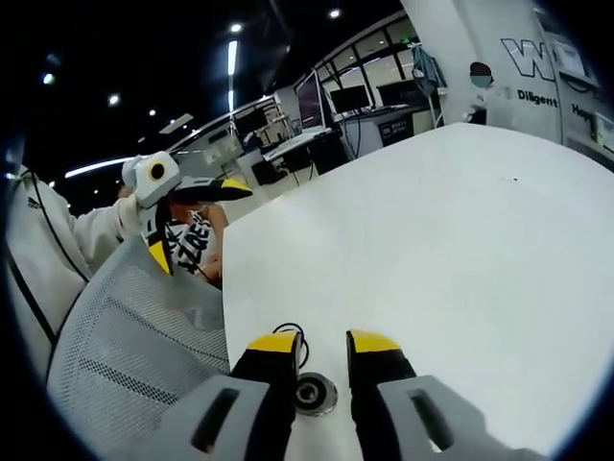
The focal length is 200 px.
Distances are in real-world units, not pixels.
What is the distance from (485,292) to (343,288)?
16.9 centimetres

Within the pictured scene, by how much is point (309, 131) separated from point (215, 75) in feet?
12.497

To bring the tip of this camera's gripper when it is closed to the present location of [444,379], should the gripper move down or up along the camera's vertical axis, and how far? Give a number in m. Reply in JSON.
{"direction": "down", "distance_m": 0.057}

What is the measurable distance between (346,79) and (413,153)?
4.524 metres

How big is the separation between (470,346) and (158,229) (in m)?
0.374

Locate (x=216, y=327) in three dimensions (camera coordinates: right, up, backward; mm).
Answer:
(-156, -142, -270)

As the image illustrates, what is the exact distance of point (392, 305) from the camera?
0.195 metres

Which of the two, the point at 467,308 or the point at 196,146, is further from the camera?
the point at 196,146

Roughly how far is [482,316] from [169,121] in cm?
561.2

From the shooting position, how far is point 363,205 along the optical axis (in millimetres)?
385

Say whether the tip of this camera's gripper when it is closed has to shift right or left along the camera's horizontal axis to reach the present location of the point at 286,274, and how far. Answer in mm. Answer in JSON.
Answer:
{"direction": "left", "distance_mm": 48}

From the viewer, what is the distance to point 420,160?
0.472 metres

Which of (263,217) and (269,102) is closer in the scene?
(263,217)

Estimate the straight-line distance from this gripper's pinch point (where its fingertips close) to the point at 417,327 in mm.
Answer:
105

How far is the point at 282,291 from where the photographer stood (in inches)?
10.77

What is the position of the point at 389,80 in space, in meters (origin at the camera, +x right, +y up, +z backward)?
(1.349, 2.842, -2.707)

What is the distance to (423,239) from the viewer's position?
0.253 m

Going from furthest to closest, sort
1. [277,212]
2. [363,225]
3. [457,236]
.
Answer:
[277,212] → [363,225] → [457,236]

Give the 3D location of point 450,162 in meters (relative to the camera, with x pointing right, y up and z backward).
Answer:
(0.340, 0.187, -0.408)

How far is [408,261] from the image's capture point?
0.234 metres

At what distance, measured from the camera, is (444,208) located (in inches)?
11.19

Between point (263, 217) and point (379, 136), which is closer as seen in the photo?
point (263, 217)

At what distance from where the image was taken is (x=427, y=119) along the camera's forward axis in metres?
1.860

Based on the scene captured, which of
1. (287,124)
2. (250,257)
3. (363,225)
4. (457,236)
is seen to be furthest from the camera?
(287,124)

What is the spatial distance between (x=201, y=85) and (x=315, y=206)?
4.449m

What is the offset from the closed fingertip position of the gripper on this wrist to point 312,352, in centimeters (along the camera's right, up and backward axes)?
(-0.7, -5.6, -5.8)

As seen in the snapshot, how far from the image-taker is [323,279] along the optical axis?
265 millimetres
